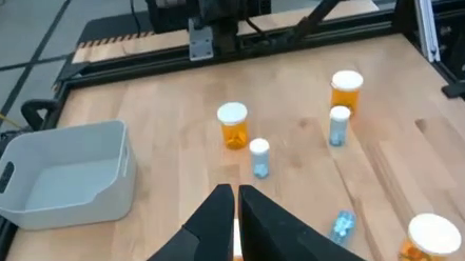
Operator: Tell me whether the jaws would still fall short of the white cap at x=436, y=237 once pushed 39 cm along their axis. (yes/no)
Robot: no
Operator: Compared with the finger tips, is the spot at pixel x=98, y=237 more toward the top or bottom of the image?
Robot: bottom
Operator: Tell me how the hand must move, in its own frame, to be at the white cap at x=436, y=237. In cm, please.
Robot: 21.8 cm right, 14.8 cm down, 18.8 cm forward
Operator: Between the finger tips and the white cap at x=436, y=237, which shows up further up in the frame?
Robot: the finger tips
